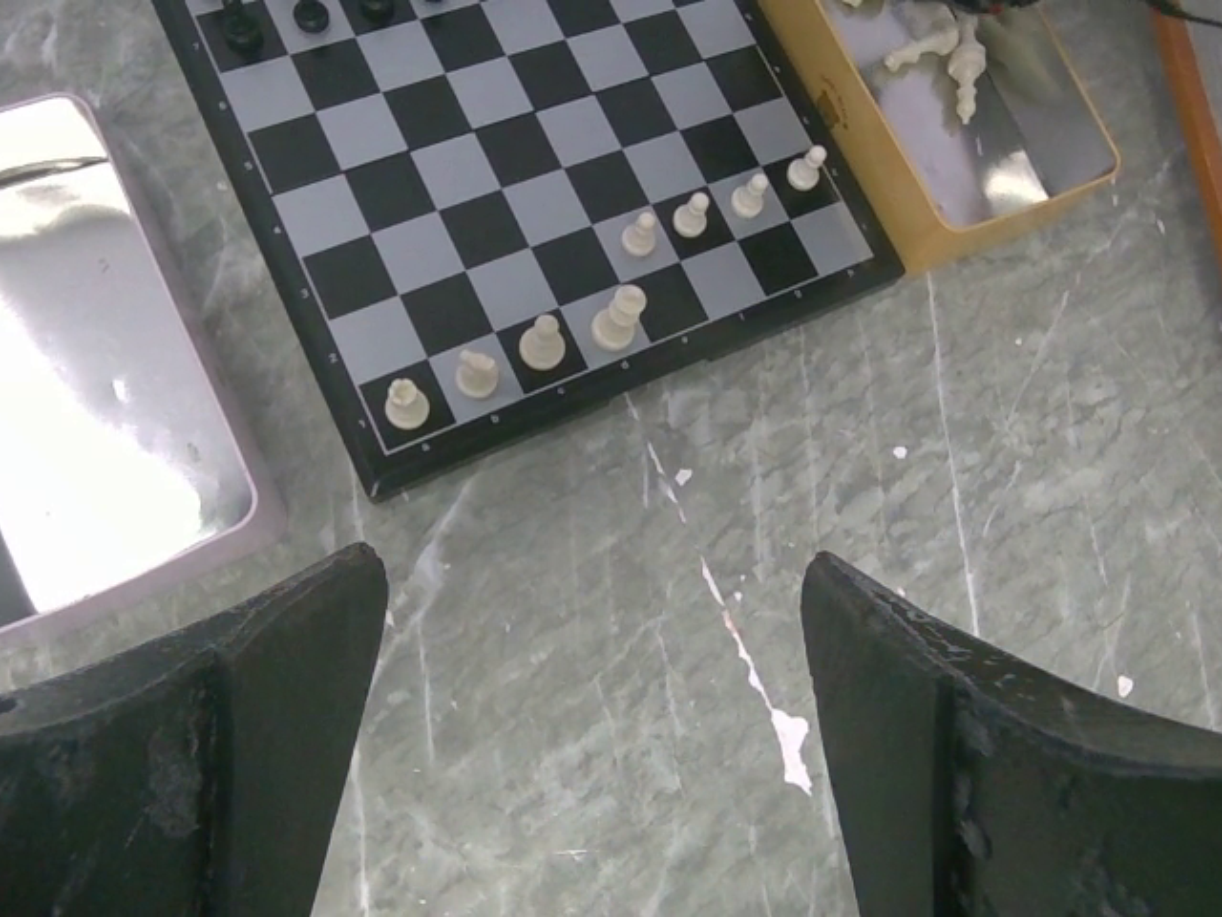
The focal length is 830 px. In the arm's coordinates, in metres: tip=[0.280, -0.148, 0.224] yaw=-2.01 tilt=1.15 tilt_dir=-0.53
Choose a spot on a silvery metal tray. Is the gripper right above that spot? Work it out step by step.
Silvery metal tray: pixel (50, 449)
Where the gripper would land: (514, 630)
Gap right in the picture ≈ -0.193 m
Gap up in the picture ≈ 0.068 m
Picture right, in the arm's axes = (cos(yaw), sin(yaw)) = (cos(-2.01), sin(-2.01)) = (-0.425, -0.905)
Picture up, in the arm's axes = (-sin(yaw), cos(yaw)) = (0.905, -0.425)
Move = gap right · picture right + gap up · picture up = -0.193 · (-0.425, -0.905) + 0.068 · (0.905, -0.425) = (0.144, 0.146) m
Target = tip + move = (0.280, -0.148) + (0.144, 0.146) = (0.424, -0.002) m
Distance to move = √(0.144² + 0.146²) = 0.205 m
Lined up (within 0.02 m)? 0.205 ≥ 0.02, so no
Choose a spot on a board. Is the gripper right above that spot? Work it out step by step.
Board: pixel (455, 142)
Where the gripper would land: (514, 630)
Gap right in the picture ≈ -0.039 m
Gap up in the picture ≈ 0.221 m
Picture right, in the arm's axes = (cos(yaw), sin(yaw)) = (cos(-2.01), sin(-2.01)) = (-0.425, -0.905)
Picture up, in the arm's axes = (-sin(yaw), cos(yaw)) = (0.905, -0.425)
Move = gap right · picture right + gap up · picture up = -0.039 · (-0.425, -0.905) + 0.221 · (0.905, -0.425) = (0.217, -0.059) m
Target = tip + move = (0.280, -0.148) + (0.217, -0.059) = (0.497, -0.207) m
Distance to move = √(0.217² + (-0.059)²) = 0.225 m
Lined up (within 0.02 m)? 0.225 ≥ 0.02, so no
